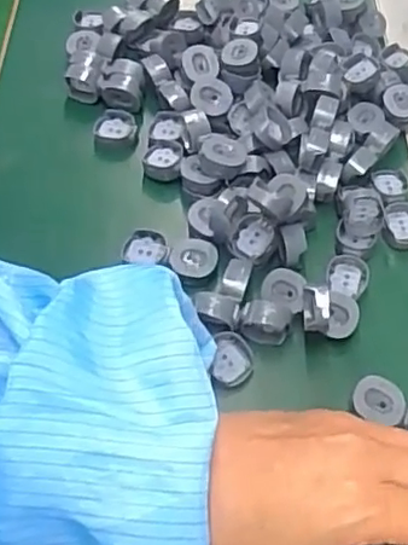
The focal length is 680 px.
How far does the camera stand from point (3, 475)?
1.004 ft

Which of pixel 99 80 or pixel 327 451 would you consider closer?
pixel 327 451

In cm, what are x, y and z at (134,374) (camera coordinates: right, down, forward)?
(-2.9, 4.3, 32.3)

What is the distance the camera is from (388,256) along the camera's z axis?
42.6 cm

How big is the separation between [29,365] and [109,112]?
220mm

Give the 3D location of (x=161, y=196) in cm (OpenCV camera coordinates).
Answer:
(-2.8, -5.1, 45.7)

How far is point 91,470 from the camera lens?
303 mm

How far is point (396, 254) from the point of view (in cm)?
42.7

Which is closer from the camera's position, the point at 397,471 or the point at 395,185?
the point at 397,471

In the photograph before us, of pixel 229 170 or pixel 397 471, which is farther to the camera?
pixel 229 170

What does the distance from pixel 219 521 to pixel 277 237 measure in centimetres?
16.3

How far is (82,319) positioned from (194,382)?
0.213 feet

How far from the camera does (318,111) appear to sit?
0.428 metres

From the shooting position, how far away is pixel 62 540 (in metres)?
0.312

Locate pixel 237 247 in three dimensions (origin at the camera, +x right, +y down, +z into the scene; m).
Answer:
(0.021, -0.016, 0.415)

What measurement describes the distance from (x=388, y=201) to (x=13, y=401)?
0.820 ft

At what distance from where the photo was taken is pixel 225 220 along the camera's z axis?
0.404 metres

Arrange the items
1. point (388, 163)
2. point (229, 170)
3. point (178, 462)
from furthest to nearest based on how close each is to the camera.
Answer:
point (388, 163) → point (229, 170) → point (178, 462)

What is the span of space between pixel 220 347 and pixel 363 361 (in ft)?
0.281

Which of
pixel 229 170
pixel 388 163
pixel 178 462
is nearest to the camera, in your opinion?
pixel 178 462

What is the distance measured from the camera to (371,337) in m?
0.412

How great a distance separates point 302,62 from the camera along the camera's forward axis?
0.456 m

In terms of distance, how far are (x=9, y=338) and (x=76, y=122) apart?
0.636 ft
